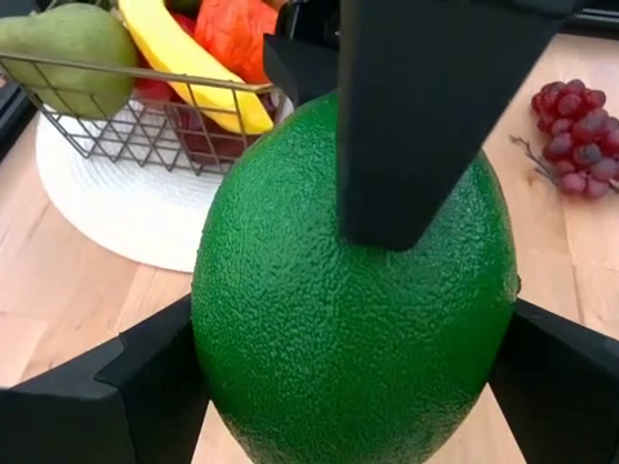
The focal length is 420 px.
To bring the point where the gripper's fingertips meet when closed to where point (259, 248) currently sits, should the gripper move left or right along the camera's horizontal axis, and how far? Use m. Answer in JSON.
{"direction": "left", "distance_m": 0.018}

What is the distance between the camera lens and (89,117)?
0.313 meters

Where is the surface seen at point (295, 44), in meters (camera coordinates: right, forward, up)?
(-0.005, 0.147, 0.066)

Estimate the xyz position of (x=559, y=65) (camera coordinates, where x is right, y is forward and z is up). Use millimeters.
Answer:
(266, 444, 178)

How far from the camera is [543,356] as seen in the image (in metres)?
0.077

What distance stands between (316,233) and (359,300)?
0.012 meters

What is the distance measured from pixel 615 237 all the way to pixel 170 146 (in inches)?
15.06

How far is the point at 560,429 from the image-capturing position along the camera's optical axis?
2.88 inches

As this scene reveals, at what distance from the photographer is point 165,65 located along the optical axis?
28.3 centimetres

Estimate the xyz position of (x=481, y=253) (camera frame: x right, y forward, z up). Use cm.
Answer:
(2.9, 7.0, -0.4)

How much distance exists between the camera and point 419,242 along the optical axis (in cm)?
6.6

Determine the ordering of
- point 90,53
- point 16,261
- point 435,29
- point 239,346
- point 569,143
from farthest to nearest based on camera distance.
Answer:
point 569,143 > point 16,261 > point 90,53 > point 239,346 > point 435,29

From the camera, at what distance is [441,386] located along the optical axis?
0.231ft

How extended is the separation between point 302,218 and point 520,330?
0.171ft

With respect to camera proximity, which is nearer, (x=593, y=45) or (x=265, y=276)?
(x=265, y=276)

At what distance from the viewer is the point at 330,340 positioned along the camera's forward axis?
6.6cm

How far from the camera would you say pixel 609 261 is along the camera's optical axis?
1.065 feet

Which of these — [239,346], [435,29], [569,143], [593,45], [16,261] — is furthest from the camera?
[593,45]

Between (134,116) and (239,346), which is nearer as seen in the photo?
(239,346)

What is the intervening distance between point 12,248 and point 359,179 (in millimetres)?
356

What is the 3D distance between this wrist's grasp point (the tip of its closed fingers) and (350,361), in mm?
43

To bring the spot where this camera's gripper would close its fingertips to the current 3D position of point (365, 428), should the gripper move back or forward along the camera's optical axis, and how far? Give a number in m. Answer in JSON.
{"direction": "back", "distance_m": 0.041}

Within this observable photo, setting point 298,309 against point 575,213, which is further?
point 575,213

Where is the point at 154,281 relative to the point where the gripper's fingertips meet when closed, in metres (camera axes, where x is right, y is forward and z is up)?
(-0.125, 0.199, -0.017)

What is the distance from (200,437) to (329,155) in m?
0.243

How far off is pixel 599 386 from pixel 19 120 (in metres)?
0.466

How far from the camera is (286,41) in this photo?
14.7 cm
